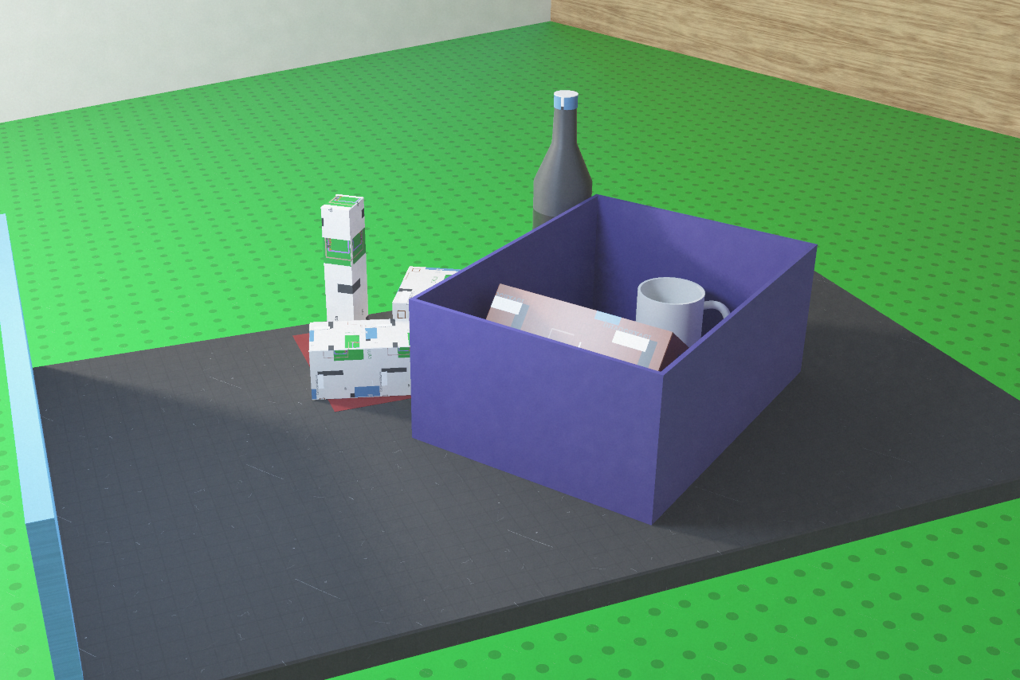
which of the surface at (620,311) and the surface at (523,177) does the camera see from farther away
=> surface at (523,177)
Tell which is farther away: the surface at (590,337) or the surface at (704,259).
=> surface at (704,259)
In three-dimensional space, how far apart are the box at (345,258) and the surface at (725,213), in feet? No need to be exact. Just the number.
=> 8
